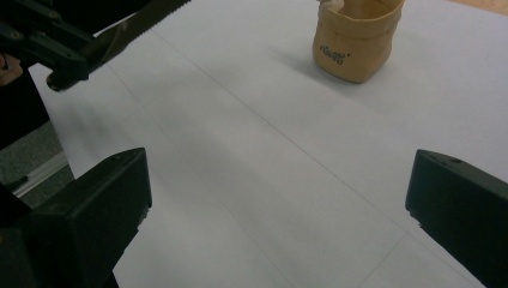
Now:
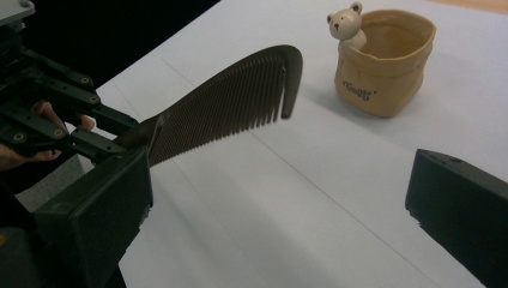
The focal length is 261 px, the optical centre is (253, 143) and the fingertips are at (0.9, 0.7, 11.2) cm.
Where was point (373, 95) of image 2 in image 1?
[346, 58]
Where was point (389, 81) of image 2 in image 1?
[362, 43]
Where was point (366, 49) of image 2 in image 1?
[343, 12]
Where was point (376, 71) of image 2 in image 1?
[351, 32]
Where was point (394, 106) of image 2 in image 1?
[365, 70]
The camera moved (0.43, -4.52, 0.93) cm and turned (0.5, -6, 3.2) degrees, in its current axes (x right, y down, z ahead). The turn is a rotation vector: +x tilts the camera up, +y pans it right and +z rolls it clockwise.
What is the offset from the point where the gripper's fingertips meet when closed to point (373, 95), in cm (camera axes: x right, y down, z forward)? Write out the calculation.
In image 1: (346, 58)
Lens distortion: small
Without the rotation = (346, 58) rotated by (-0.5, 6, -3.2) degrees = (373, 51)
Shift in y = 51 - 95 = -44 px
Pixels from centre = 51 - 143 = -92 px
Depth = (focal length * move down - pixels from centre * move ahead) / shift = (261 * (-4.52) - (-92) * 0.93) / (-44) = (-1179.72 - (-85.56)) / (-44) = -1094.16 / (-44) = 24.9 cm
Right of the camera = (x - centre x) * depth / focal length = (373 - 253) * 24.9 / 261 = 11.4 cm
Down from the camera = (y - centre y) * depth / focal length = (95 - 143) * 24.9 / 261 = -4.6 cm
From the fingertips = (right, down, depth) - fingertips = (11.4, -4.6, 24.9) - (0.9, 0.7, 11.2) = (10.5, -5.3, 13.7) cm
Between the fingers? no
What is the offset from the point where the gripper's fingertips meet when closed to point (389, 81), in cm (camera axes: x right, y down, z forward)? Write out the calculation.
In image 1: (362, 43)
Lens distortion: small
Without the rotation = (362, 43) rotated by (-0.5, 6, -3.2) degrees = (389, 34)
Shift in y = 34 - 81 = -47 px
Pixels from centre = 34 - 143 = -109 px
Depth = (focal length * move down - pixels from centre * move ahead) / shift = (261 * (-4.52) - (-109) * 0.93) / (-47) = (-1179.72 - (-101.37)) / (-47) = -1078.35 / (-47) = 22.9 cm
Right of the camera = (x - centre x) * depth / focal length = (389 - 253) * 22.9 / 261 = 11.9 cm
Down from the camera = (y - centre y) * depth / focal length = (81 - 143) * 22.9 / 261 = -5.4 cm
From the fingertips = (right, down, depth) - fingertips = (11.9, -5.4, 22.9) - (0.9, 0.7, 11.2) = (11.0, -6.1, 11.7) cm
Between the fingers? no
